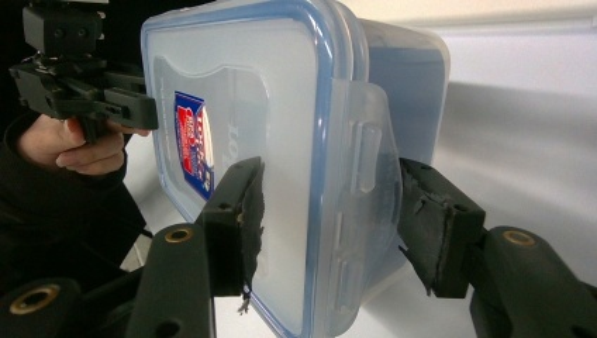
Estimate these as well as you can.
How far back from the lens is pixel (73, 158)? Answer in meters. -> 0.274 meters
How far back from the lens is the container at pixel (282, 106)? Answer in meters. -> 0.092 meters
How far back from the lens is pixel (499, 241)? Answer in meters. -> 0.066 meters
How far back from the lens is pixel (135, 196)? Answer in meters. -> 0.438 meters
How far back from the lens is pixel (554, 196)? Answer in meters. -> 0.138 meters
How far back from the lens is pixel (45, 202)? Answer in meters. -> 0.317 meters
